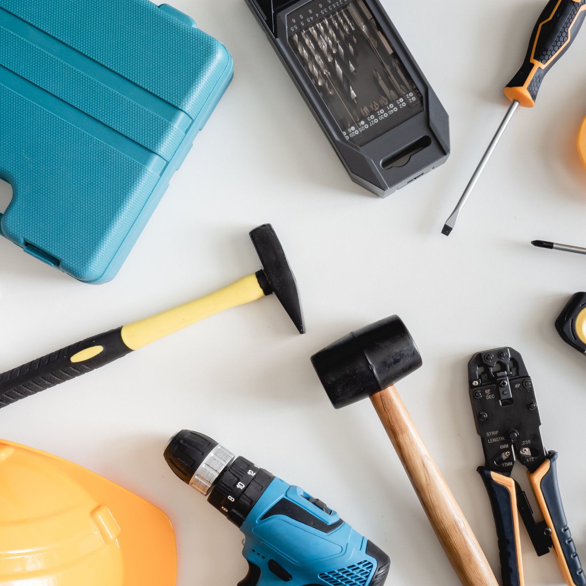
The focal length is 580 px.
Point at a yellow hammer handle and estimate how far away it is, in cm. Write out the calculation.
Location: (191, 312)
Opposite edges: (123, 340), (260, 286)
Apparent span = sqrt((260 - 123)^2 + (340 - 286)^2) = 147 px
True span ≈ 11.4 cm
Depth = focal length * true span / apparent span = 580 * 11.4 / 147 = 45.0 cm
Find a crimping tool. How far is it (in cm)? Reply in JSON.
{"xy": [500, 454], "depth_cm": 46.6}
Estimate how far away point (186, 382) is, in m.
0.47
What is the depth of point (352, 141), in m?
0.44
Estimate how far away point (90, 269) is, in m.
0.42
